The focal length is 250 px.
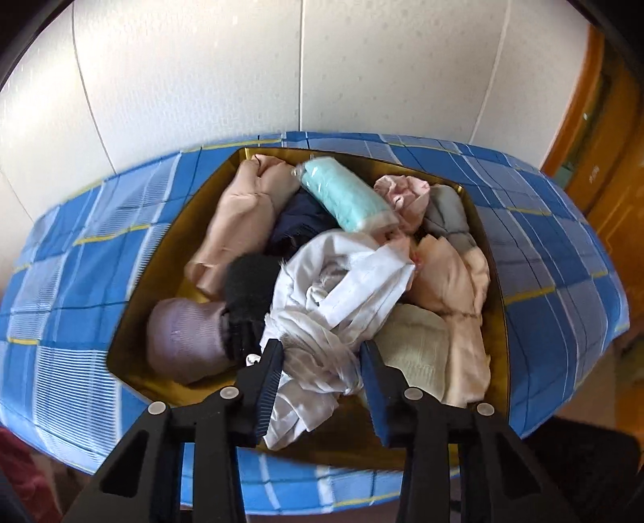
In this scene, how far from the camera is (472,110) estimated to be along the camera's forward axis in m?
0.372

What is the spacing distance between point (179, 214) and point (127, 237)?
0.440 feet

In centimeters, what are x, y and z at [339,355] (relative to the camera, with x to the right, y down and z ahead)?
(0.9, 3.8, 11.5)

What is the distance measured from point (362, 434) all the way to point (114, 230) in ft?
1.257

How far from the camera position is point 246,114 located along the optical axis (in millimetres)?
353

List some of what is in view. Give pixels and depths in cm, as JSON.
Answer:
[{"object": "long beige-pink garment", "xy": [238, 225], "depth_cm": 18.9}, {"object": "cream textured cloth", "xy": [423, 346], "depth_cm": 13.1}, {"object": "gold-lined box", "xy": [133, 306], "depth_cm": 15.1}, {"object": "dark navy fabric", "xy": [298, 225], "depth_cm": 20.1}, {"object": "crumpled white cloth", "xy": [342, 290], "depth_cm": 11.8}, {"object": "mauve knitted roll", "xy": [185, 342], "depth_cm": 15.1}]

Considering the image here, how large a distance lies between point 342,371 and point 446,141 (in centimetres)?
53.5

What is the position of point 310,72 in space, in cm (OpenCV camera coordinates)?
(-1.7, -34.5, 30.7)

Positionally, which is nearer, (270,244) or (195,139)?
(270,244)

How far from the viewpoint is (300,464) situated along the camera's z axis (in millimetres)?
142

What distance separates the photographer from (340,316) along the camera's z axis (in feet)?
0.385

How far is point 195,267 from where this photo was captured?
17.4 centimetres

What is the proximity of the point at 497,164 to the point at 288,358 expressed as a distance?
0.585 meters

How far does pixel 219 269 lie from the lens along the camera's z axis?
17.8 centimetres

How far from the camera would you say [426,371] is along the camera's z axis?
12.3 cm

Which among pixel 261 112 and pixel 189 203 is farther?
pixel 261 112

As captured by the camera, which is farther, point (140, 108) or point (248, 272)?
point (140, 108)

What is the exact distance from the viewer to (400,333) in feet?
0.446
